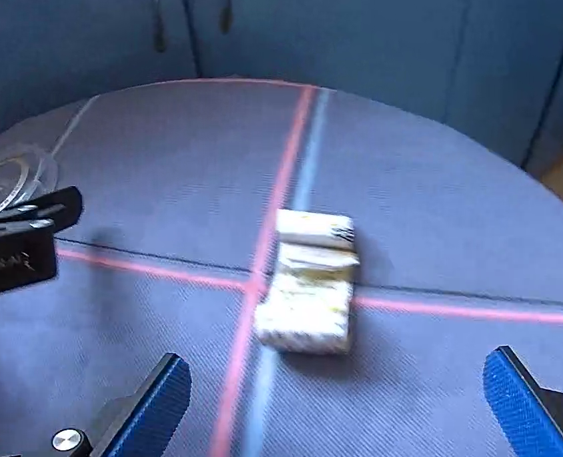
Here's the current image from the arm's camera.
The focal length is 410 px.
1. Give the depth of the crumpled paper near (309,286) relative to the camera. Measure in meters. Round it.
0.15 meters.
2. Which one is more distant from the lens: the point at (465,310) or the point at (421,236)?
The point at (421,236).
3. Estimate the distance between the camera and the point at (195,339). Measure in meters. Round it.
0.15 meters.
4. How far is the point at (377,213) from where the picture was taken? Measure in meters. Round it.
0.18 meters.
5. I need to know which is nearer the camera, the point at (543,291) or the point at (124,28).
The point at (543,291).
6. For the log: distance between the point at (195,339) and the crumpled paper near (309,286)? Measure in meters. Round it.
0.05 meters.
7. The point at (381,284): more than 0.097 meters from the lens or not? (yes/no)
Yes.
8. dist the point at (421,236) to the point at (465,310)? Measure in meters. Round it.
0.04 meters.
